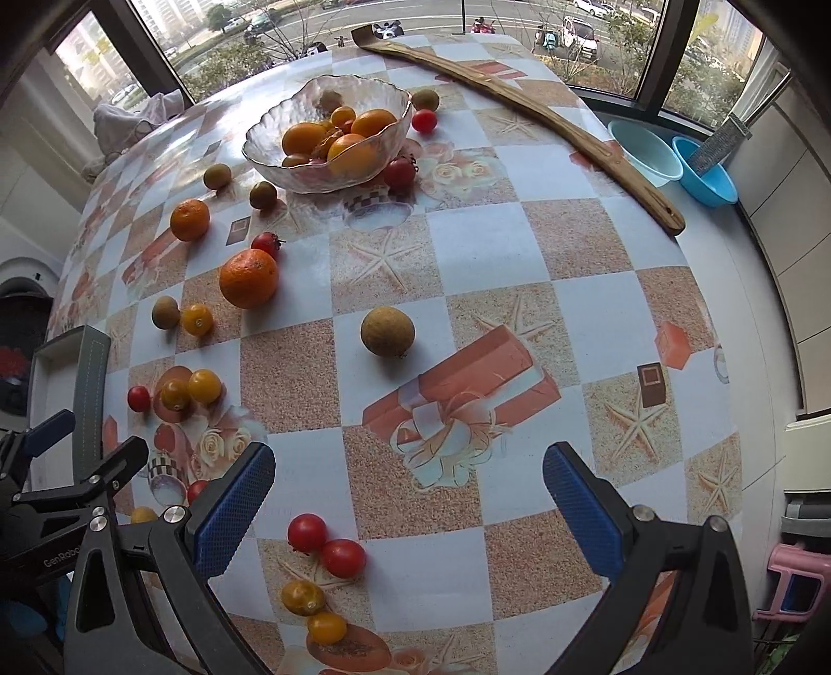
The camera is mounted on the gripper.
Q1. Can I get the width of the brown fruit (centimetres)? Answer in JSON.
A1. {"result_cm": 2.8}

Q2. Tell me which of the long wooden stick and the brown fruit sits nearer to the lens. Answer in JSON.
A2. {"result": "brown fruit"}

